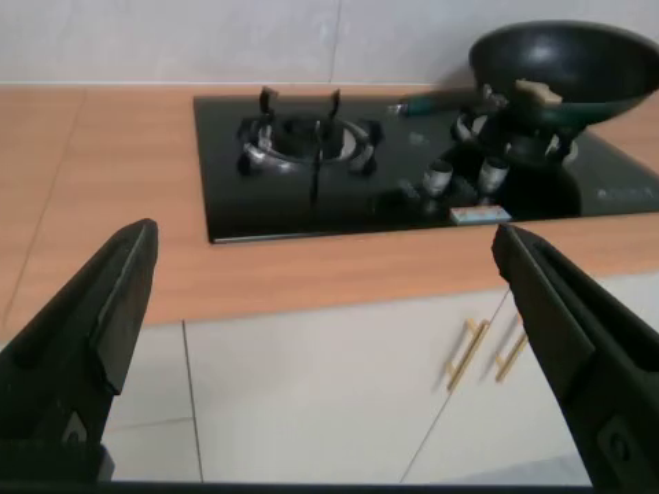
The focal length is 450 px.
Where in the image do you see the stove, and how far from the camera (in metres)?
[409,157], 0.656 metres

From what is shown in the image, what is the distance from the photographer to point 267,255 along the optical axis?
1.481ft

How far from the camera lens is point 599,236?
0.572 metres

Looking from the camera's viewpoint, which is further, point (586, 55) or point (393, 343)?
point (586, 55)

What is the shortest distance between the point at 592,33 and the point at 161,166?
0.732 meters

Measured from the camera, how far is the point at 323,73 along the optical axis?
0.852 metres

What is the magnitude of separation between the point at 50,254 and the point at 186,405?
0.250 m

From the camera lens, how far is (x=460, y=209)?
578 millimetres

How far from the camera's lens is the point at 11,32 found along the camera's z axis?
2.143 ft

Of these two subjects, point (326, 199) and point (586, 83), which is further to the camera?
point (586, 83)

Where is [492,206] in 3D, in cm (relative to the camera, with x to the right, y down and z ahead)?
(20.9, -5.2, 59.7)

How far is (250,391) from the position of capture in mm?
557

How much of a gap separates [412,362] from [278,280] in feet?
0.860

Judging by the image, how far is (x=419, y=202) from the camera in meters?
0.577

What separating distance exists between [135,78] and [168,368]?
1.757 ft

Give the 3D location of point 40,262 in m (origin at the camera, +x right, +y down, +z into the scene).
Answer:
(-0.269, 0.015, 0.394)

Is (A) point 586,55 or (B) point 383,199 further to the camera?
(A) point 586,55

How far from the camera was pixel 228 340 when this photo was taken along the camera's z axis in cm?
46.1
